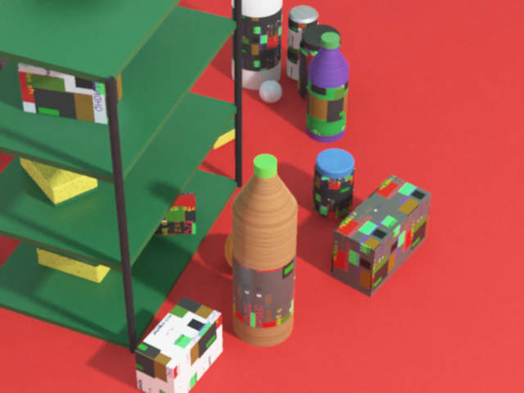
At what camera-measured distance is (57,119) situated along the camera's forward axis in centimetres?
167.4

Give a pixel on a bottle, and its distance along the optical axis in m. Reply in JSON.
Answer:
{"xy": [327, 92], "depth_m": 2.082}

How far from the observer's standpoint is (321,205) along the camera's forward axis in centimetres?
199.1

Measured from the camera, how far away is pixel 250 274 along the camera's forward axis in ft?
5.63

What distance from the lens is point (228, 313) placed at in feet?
6.09

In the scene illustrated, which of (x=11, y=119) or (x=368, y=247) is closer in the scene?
(x=11, y=119)

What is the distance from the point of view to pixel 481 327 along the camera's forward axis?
1.84m

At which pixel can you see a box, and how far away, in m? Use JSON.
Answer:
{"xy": [179, 349], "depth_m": 1.698}

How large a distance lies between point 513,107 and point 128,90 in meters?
0.81

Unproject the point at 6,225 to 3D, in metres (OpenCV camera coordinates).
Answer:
(-0.354, 0.040, 1.749)

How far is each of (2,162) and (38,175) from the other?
1.129ft

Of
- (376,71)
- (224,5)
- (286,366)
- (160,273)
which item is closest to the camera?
(286,366)

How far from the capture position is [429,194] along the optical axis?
1.91m

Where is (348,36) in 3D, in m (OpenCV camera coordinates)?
(0.164, -0.304, 2.393)

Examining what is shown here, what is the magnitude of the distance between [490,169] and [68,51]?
859 millimetres

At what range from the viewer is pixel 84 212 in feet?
5.81

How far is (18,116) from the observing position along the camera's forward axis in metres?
1.68

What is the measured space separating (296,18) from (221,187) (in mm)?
353

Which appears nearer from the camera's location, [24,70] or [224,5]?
[24,70]
